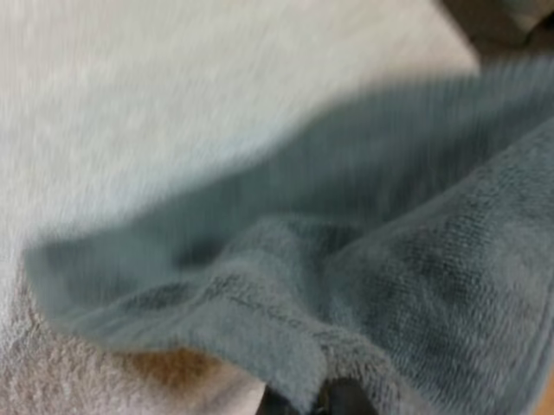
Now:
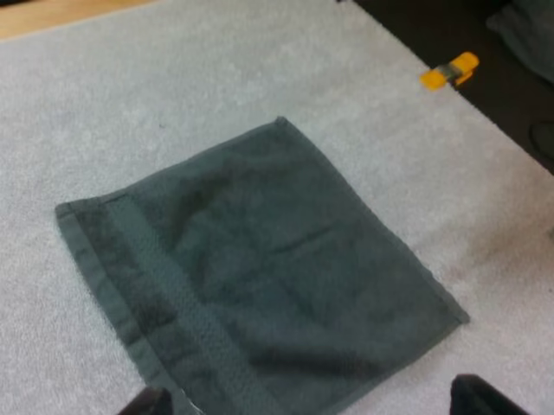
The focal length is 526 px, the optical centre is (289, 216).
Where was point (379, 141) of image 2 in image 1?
[335, 49]
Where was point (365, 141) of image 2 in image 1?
[319, 47]
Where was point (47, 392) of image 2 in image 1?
out of view
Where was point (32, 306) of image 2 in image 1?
out of view
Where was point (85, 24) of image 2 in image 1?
out of view
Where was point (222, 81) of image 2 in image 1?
out of view
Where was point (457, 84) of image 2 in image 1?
out of view
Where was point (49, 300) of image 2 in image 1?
out of view
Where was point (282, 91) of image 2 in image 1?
out of view
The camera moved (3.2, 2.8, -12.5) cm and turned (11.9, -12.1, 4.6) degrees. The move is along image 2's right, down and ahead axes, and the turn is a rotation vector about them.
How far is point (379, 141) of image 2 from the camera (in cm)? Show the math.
In image 1: (335, 49)
Lens distortion: small
Without the rotation = (335, 49) rotated by (-11.9, 12.1, -4.6) degrees = (437, 152)
Disparity in x = 437 − 379 = 58 px
Pixels from centre = 437 − 289 = 148 px
Depth = (focal length × move right − pixels from centre × move ahead) / disparity = (526 × 3.2 − 148 × (-12.5)) / 58 = (1683.2 − (-1850)) / 58 = 3533.2 / 58 = 60.9 cm
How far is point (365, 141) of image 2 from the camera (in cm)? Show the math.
In image 1: (319, 47)
Lens distortion: small
Without the rotation = (319, 47) rotated by (-11.9, 12.1, -4.6) degrees = (420, 152)
Disparity in x = 420 − 365 = 55 px
Pixels from centre = 420 − 289 = 131 px
Depth = (focal length × move right − pixels from centre × move ahead) / disparity = (526 × 3.2 − 131 × (-12.5)) / 55 = (1683.2 − (-1637.5)) / 55 = 3320.7 / 55 = 60.4 cm
